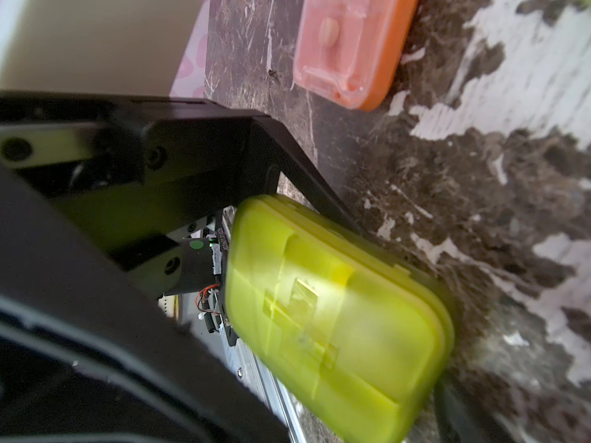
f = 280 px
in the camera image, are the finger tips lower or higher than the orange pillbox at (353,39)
The finger tips are lower in the camera image.
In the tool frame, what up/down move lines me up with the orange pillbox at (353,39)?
The gripper should go 102 mm up.
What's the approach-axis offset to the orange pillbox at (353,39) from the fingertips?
67 mm more.
